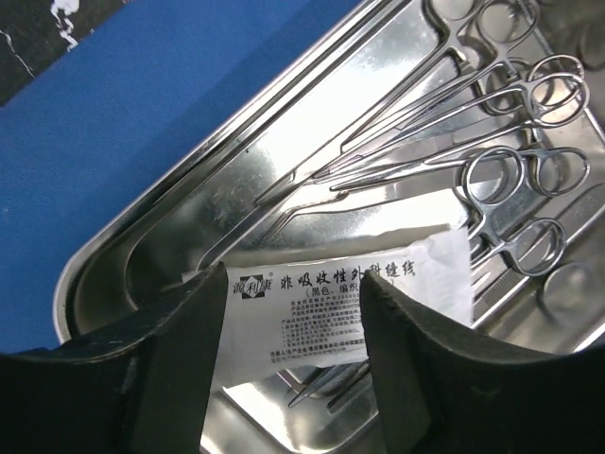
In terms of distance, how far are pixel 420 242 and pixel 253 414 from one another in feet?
0.372

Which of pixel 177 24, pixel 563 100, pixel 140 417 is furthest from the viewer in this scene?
pixel 563 100

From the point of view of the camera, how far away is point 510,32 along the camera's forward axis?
0.553ft

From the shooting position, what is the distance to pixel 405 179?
17.1 cm

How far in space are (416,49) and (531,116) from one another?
66 mm

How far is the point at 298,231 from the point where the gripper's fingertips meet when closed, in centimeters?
2.7

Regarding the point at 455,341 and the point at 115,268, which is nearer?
the point at 455,341

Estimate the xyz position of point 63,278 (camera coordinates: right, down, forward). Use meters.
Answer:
(-0.075, 0.016, 0.118)

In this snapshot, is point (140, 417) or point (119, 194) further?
point (119, 194)

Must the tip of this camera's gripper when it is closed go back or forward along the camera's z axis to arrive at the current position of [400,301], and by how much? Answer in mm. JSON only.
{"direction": "back", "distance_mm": 45}

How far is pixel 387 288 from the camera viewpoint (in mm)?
116

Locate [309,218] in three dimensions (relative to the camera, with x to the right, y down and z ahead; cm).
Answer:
(0.6, -0.5, 16.8)

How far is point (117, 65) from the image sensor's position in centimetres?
14.9

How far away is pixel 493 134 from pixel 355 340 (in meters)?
0.117

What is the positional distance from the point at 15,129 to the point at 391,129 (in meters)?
0.157

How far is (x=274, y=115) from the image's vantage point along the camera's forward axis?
16.0cm

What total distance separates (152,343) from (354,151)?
121 millimetres

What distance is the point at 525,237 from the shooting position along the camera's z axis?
0.607 ft

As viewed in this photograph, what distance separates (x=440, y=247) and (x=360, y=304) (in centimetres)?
5.2

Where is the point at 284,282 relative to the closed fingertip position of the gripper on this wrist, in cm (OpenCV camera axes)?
(-0.3, 0.3, 0.7)

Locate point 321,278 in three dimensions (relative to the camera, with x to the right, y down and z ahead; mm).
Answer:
(11, 21, 158)

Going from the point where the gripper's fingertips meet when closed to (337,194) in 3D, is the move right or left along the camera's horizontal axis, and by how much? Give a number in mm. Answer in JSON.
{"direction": "right", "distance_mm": 21}

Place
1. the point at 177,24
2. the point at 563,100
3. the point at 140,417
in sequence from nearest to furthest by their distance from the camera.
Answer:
1. the point at 140,417
2. the point at 177,24
3. the point at 563,100

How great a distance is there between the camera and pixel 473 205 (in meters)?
0.177

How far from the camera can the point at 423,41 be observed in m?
0.165

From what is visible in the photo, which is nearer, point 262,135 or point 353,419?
point 262,135

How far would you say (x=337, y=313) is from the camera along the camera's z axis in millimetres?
160
